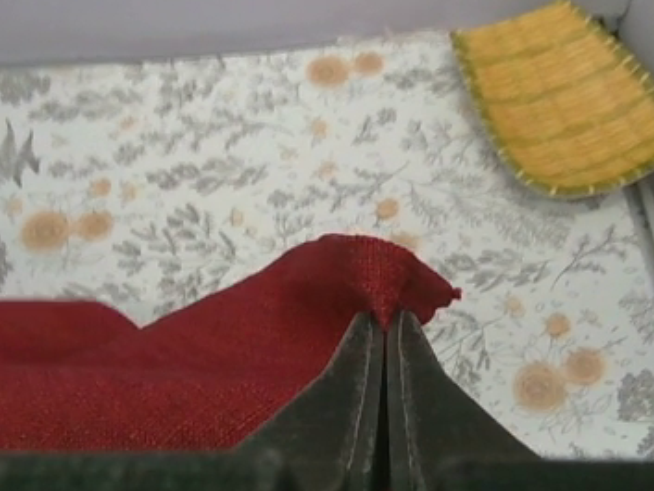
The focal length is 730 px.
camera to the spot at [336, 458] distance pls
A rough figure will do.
8 cm.
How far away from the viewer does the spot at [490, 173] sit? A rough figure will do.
64 cm.
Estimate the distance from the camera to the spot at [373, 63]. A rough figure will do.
71 cm.
